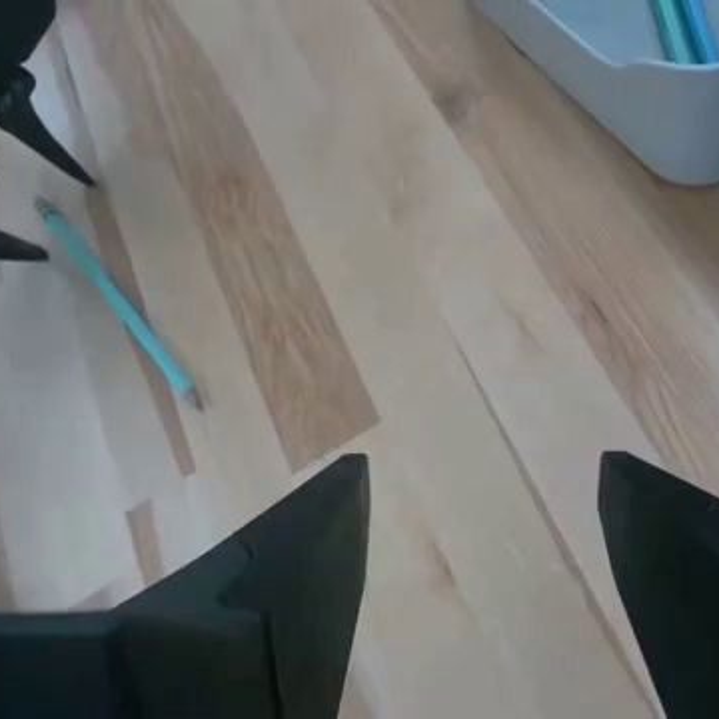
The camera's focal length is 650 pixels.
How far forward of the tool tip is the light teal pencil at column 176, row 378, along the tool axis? approx. 18.8 centimeters
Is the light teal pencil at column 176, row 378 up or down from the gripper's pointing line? down
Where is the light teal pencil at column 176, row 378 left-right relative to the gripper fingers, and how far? 12.6 centimeters to the left
